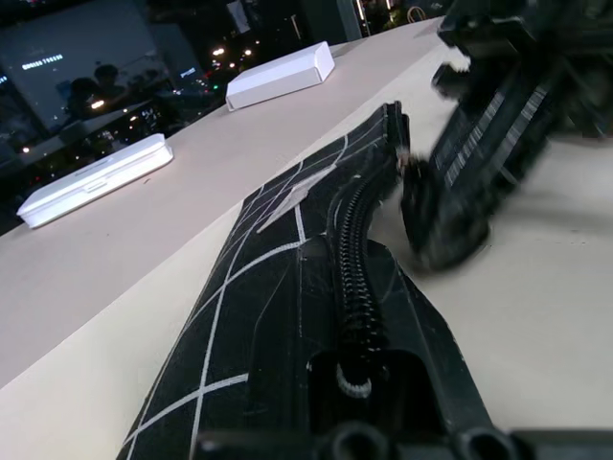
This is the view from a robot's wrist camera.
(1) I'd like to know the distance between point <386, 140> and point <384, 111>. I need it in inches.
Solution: About 1.3 in apart.
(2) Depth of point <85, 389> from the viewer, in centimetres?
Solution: It's about 17.9 cm away.
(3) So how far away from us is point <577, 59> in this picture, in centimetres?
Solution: 11.4 cm or so.
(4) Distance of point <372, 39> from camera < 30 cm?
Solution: no
